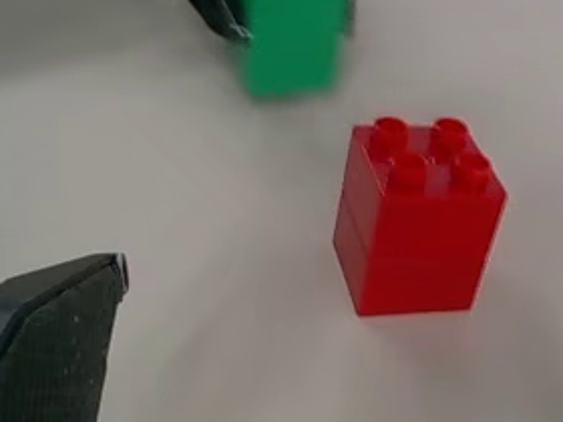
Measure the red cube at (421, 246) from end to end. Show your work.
True size ~ 4.8 cm
Opposite edges: (421, 125), (421, 312)
Size in the image = 312 - 125 = 187 px
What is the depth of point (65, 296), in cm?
8.4
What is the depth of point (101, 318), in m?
0.10
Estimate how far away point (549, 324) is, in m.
0.21
